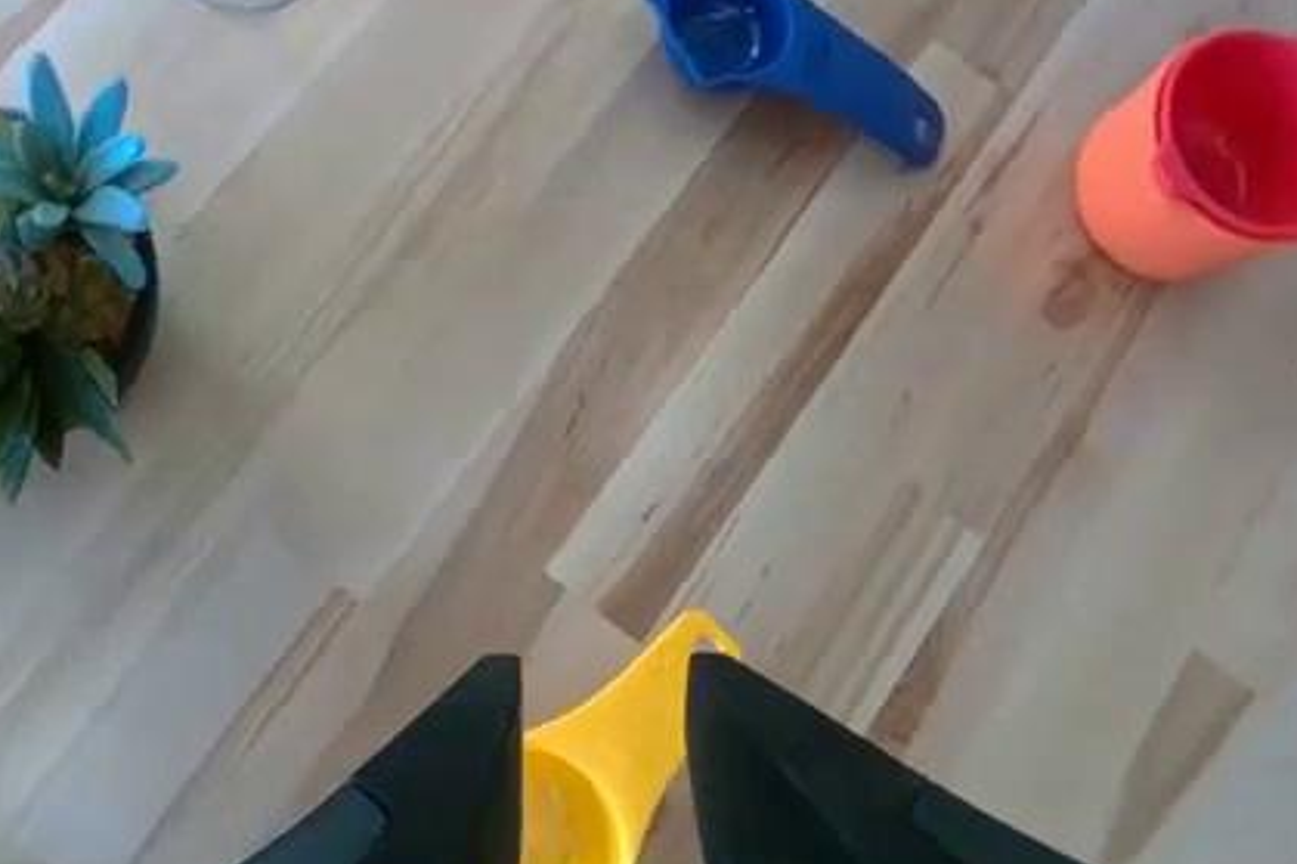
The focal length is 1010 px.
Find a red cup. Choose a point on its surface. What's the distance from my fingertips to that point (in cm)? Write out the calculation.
Where the fingertips would meet: pixel (616, 705), depth ≈ 11.0 cm
Red cup: pixel (1245, 134), depth ≈ 39.5 cm
Ahead = object depth - fingertip depth = 39.5 - 11.0 = 28.5 cm
Right of the fingertips ≈ 27.8 cm
Down from the fingertips ≈ -17.6 cm
Total distance = sqrt(ahead^2 + right^2 + down^2) = sqrt(28.5^2 + 27.8^2 + (-17.6)^2) = 43.5 cm
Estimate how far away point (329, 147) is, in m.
0.37
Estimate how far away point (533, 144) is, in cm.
38.6
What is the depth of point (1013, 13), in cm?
42.3
